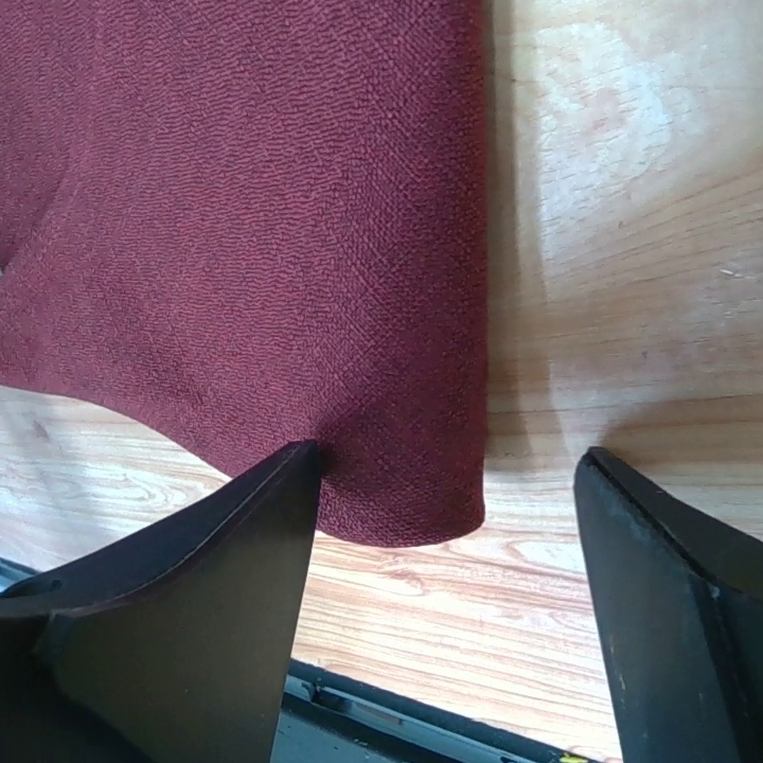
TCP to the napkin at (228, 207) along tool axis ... 5.7 cm
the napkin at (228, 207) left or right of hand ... left
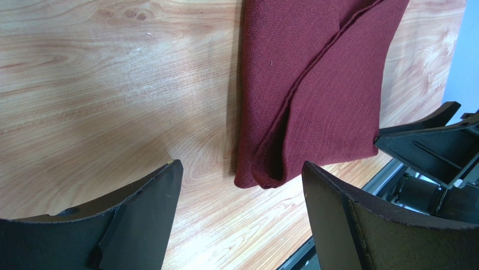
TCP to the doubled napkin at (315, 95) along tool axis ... 9.1 cm
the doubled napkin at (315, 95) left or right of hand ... right
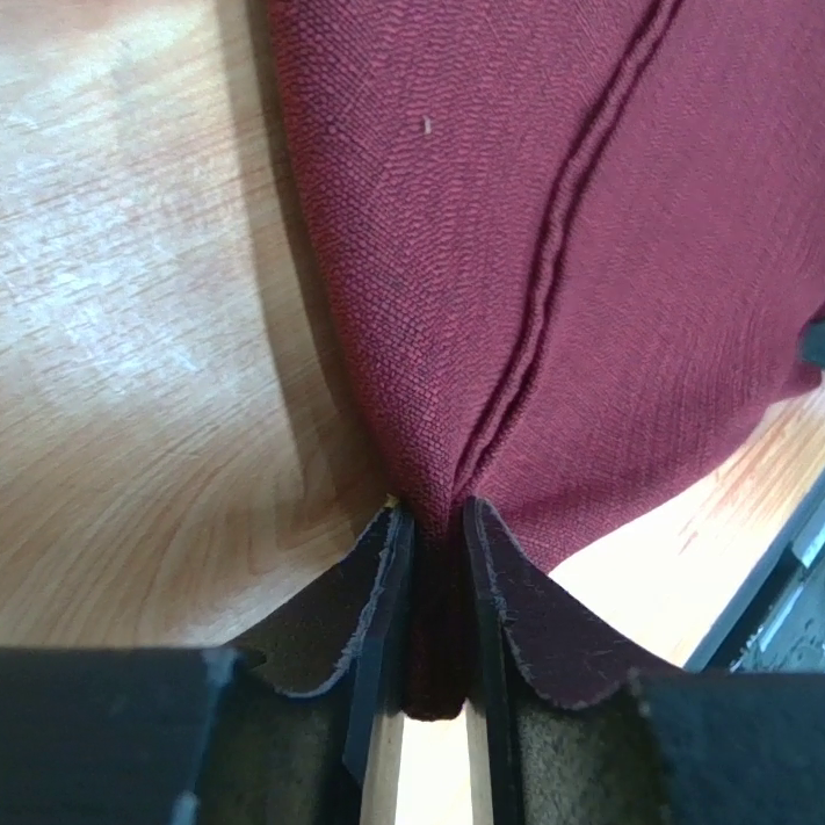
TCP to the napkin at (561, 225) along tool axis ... 6.5 cm
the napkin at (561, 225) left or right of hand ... right
